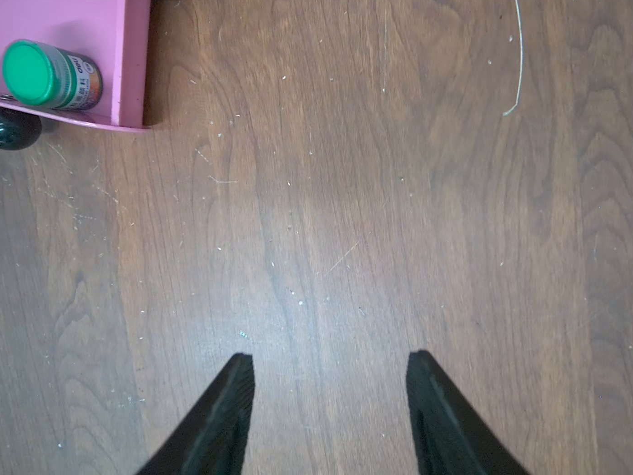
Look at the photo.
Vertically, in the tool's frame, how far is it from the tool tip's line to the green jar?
6.8 centimeters up

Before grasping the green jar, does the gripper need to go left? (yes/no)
yes

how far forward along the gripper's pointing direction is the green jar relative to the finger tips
11.6 centimeters

